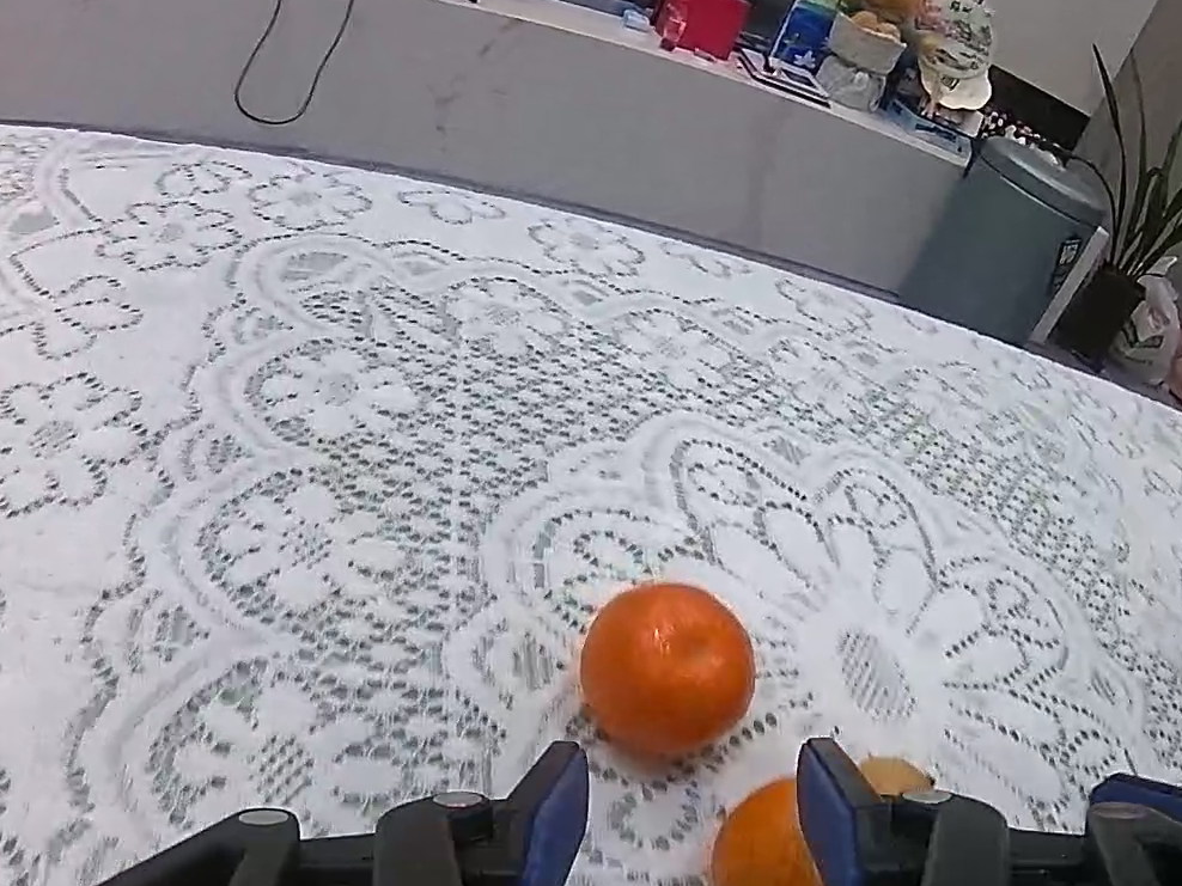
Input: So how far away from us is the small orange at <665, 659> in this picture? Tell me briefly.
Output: Depth: 213 millimeters.
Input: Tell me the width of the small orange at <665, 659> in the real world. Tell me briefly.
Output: About 43 millimeters.
